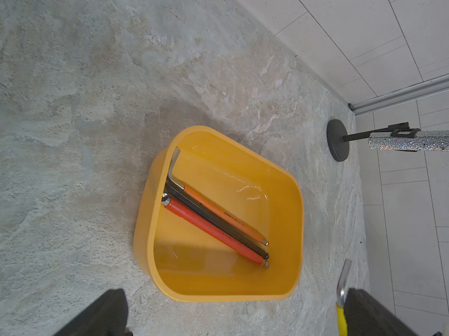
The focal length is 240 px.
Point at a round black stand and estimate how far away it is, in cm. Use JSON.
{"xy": [337, 145], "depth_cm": 63.1}
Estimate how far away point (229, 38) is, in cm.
40.3
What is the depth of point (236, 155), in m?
0.307
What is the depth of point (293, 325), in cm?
41.4
